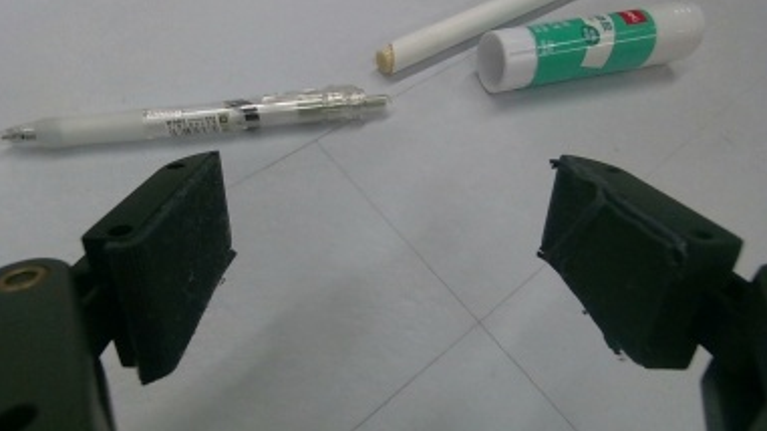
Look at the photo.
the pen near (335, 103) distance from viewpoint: 17.6 cm
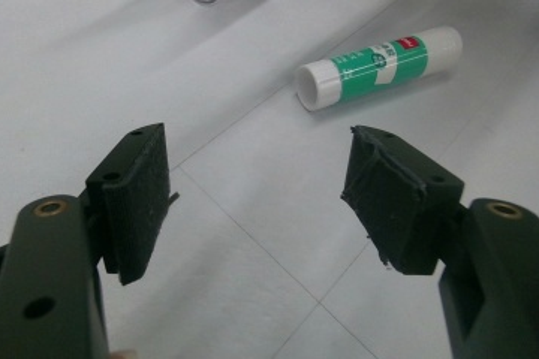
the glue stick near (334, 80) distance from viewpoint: 16.9 cm
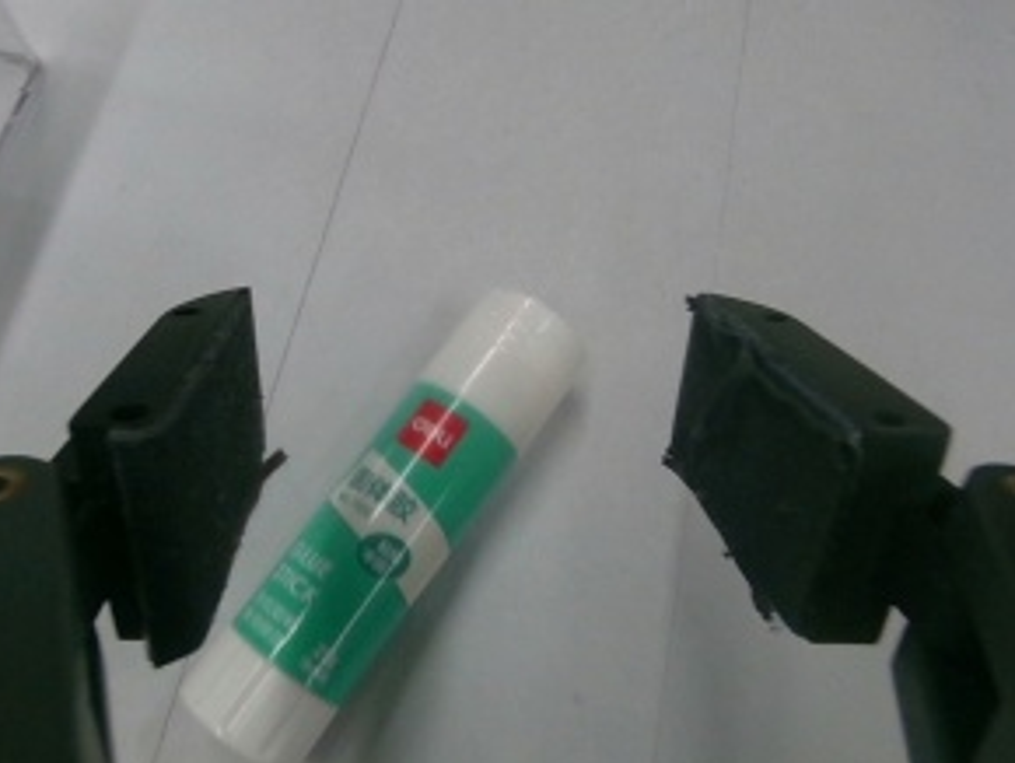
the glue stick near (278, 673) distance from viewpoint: 12.5 cm
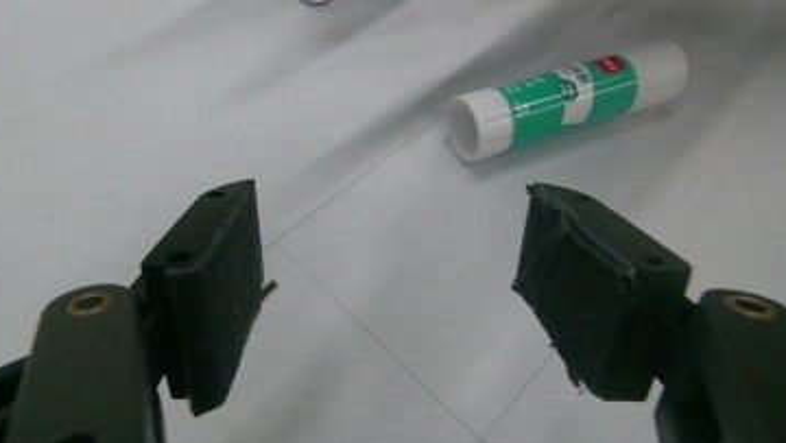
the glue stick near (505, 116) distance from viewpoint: 17.0 cm
